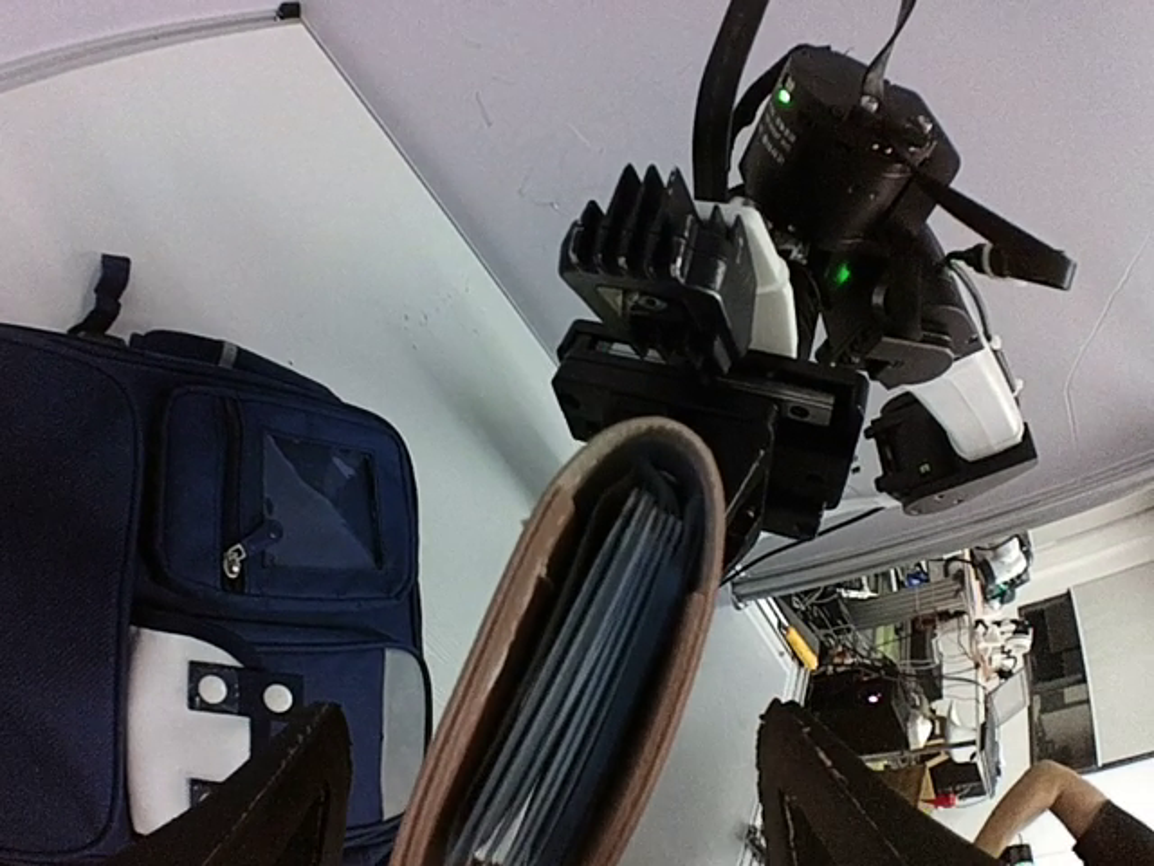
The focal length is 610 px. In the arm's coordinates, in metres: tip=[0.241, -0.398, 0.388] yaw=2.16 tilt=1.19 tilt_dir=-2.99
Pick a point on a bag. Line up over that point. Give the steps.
Bag: at (163, 524)
Where the gripper would land: (191, 712)
Offset right in the picture ≈ -0.034 m
Offset up in the picture ≈ 0.086 m
Picture right, in the arm's axes = (cos(yaw), sin(yaw)) = (cos(2.16), sin(2.16)) = (-0.556, 0.831)
Picture up, in the arm's axes = (-sin(yaw), cos(yaw)) = (-0.831, -0.556)
Move = offset right × picture right + offset up × picture up = -0.034 × (-0.556, 0.831) + 0.086 × (-0.831, -0.556) = (-0.053, -0.076) m
Target = tip + move = (0.241, -0.398) + (-0.053, -0.076) = (0.188, -0.474) m
Length of the move = √((-0.053)² + (-0.076)²) = 0.093 m
Lined up before the move (within 0.02 m)? 0.093 ≥ 0.02, so no
